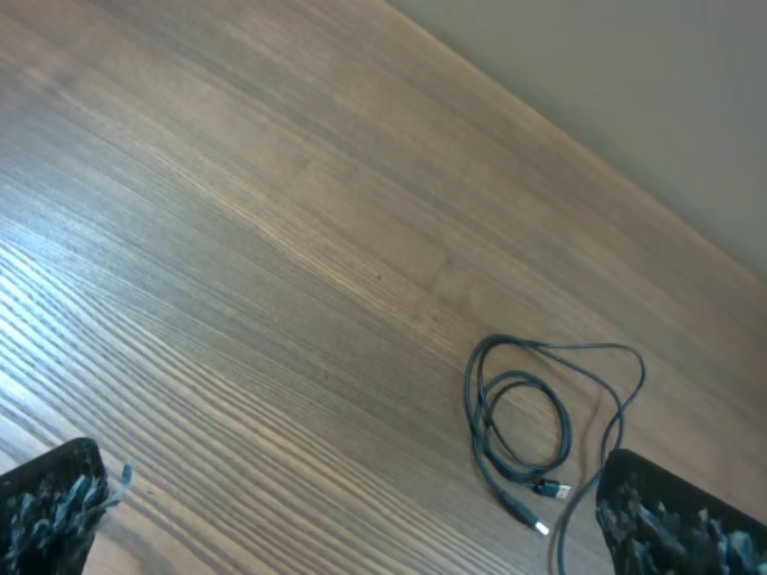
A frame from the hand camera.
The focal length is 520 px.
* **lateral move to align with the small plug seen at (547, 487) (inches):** right: 6.4
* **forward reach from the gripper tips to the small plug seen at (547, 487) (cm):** 25.6
